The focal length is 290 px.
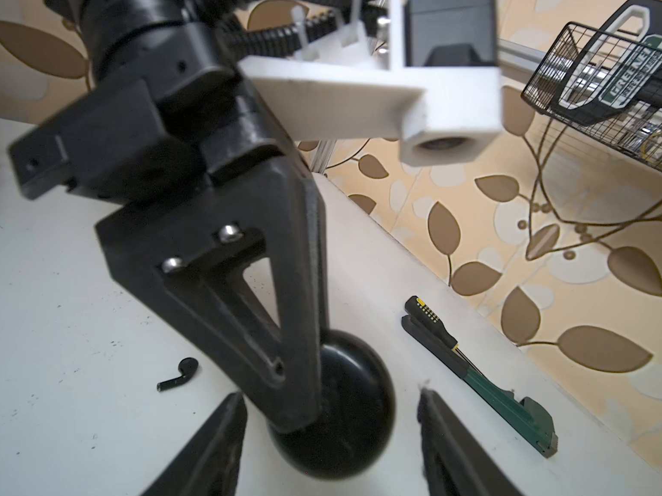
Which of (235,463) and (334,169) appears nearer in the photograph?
(235,463)

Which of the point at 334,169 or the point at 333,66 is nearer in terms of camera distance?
the point at 333,66

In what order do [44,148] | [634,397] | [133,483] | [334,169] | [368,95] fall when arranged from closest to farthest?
[44,148] < [368,95] < [133,483] < [634,397] < [334,169]

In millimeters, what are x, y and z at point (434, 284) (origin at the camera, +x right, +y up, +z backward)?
(219, -71, -611)

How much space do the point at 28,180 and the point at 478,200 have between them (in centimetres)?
66.9

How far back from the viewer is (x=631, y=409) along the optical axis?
471 millimetres

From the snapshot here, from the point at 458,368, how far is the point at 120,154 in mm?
437

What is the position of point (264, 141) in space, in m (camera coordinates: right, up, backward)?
(-0.018, 0.028, -0.080)

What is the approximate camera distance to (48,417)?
0.626ft

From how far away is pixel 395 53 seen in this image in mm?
92

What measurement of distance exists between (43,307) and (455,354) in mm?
456

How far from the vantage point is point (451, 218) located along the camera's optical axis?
0.65 meters

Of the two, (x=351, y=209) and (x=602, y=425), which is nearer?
(x=602, y=425)

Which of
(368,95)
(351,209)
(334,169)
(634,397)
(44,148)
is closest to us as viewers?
(44,148)

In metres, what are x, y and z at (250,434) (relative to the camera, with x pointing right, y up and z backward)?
(-0.064, -0.139, -0.234)

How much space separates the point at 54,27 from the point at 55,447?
0.56m

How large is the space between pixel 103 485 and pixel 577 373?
670 mm

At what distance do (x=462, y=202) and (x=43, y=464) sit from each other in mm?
685

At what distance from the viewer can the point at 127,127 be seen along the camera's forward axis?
0.229 feet

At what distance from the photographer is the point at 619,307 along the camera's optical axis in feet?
1.55

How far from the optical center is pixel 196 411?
0.23 metres

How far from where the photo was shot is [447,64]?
90mm

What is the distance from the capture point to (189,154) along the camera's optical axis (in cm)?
7.8
